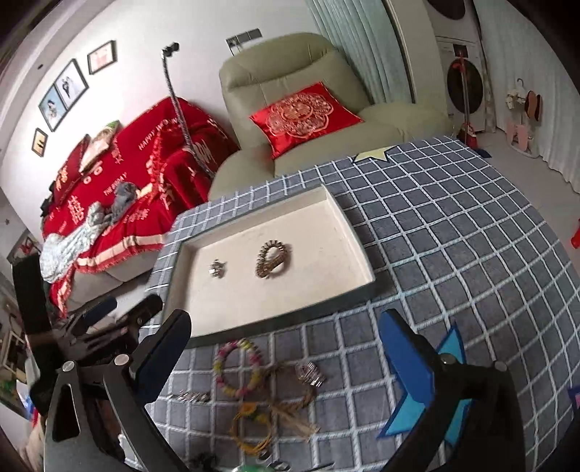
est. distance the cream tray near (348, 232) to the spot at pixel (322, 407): 220 mm
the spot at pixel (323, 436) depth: 153 mm
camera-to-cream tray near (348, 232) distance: 296 mm
